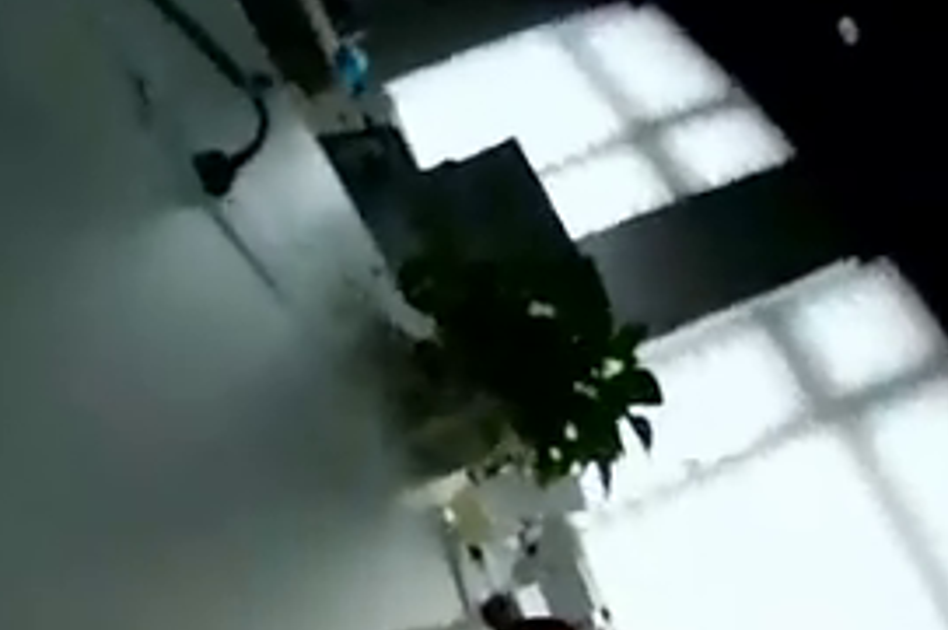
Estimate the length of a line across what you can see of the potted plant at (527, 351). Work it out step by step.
Physical size ~ 34.1 cm
Edges: (515, 467), (539, 252)
Apparent size = sqrt((539 - 515)**2 + (467 - 252)**2) = 216 px
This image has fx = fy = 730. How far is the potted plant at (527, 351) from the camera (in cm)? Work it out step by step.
Depth = focal length * physical size / apparent size = 730 * 34.1 / 216 = 115.2 cm
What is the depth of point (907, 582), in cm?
232.3
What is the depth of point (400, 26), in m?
4.091
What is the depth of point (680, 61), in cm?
364.8
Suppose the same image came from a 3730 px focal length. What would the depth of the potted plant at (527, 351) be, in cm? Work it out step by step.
Depth = focal length * physical size / apparent size = 3730 * 34.1 / 216 = 588.9 cm
